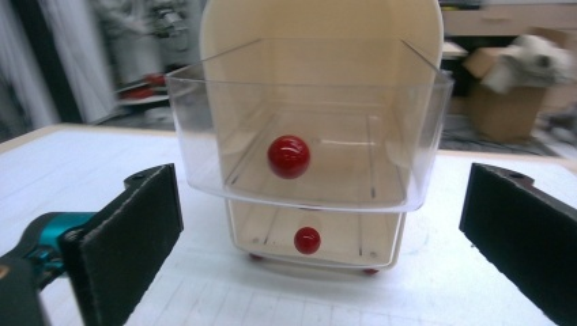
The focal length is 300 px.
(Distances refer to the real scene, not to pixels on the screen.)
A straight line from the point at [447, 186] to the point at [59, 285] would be 1.3 ft long.
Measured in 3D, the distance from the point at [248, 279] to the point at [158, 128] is 7.3 ft.
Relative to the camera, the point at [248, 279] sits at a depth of 0.8 ft.
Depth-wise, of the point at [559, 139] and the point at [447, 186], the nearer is the point at [447, 186].
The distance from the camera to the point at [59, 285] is 0.7 ft.
